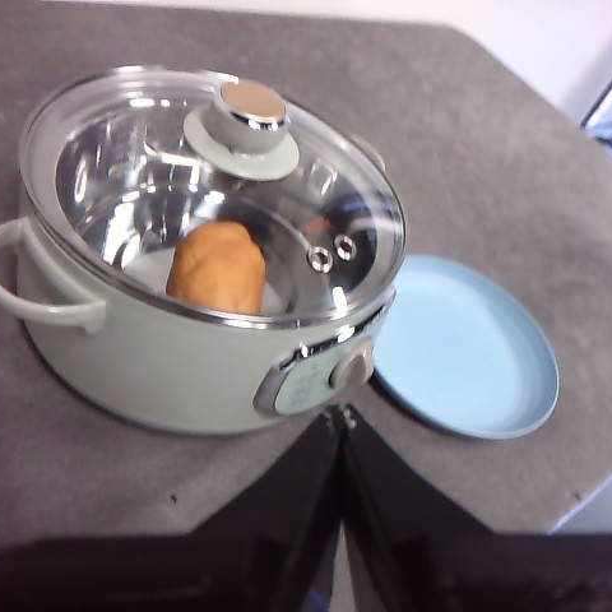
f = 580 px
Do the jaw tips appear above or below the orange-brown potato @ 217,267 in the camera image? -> below
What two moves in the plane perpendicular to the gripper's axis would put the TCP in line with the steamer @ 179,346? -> left 3.3 inches / down 2.2 inches
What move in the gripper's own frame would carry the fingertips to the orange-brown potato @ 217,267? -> left 3.0 inches / down 1.3 inches / forward 9.2 inches
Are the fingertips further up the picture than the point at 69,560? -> yes
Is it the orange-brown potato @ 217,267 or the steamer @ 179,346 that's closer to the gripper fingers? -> steamer
